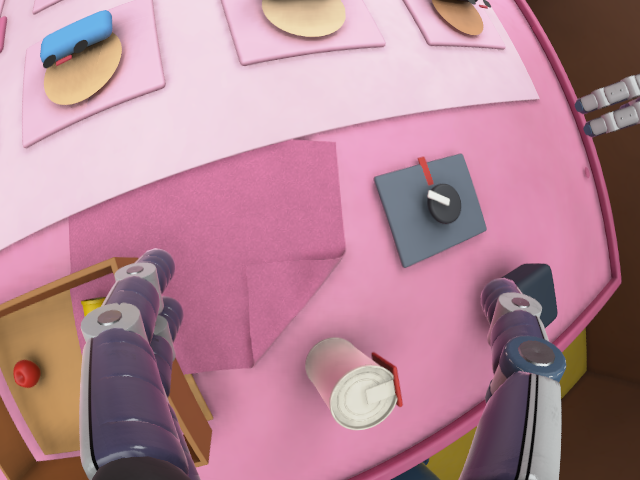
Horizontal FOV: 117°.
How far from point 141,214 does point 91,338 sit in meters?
0.236

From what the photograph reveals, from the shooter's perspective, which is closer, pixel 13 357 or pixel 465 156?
pixel 13 357

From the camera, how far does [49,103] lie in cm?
22.6

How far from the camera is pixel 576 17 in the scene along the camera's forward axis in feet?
3.064

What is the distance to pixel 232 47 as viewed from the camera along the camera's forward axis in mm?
286

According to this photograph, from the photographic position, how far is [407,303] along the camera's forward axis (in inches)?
12.72

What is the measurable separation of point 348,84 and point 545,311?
33.9 cm

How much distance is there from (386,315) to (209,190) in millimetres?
217

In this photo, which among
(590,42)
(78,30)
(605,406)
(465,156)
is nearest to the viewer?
(78,30)

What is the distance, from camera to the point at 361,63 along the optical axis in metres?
0.322

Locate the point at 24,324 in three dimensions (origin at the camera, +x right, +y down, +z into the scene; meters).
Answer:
(-0.307, 0.088, 0.214)

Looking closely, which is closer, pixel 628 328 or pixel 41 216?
pixel 41 216

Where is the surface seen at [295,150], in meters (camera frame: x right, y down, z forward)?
(-0.024, -0.088, 0.299)

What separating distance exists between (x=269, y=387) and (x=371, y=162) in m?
0.253

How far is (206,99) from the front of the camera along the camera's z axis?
277 millimetres

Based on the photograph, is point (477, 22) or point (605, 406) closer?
point (477, 22)

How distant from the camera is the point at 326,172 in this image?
1.008ft

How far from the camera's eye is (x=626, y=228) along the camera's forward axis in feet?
3.671

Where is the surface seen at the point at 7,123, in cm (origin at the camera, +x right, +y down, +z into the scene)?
(-36.1, -13.5, 21.4)

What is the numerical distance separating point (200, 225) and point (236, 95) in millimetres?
135

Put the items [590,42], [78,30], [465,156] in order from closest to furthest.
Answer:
1. [78,30]
2. [465,156]
3. [590,42]

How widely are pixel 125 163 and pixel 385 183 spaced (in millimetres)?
261

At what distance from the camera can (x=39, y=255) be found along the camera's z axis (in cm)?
23.0
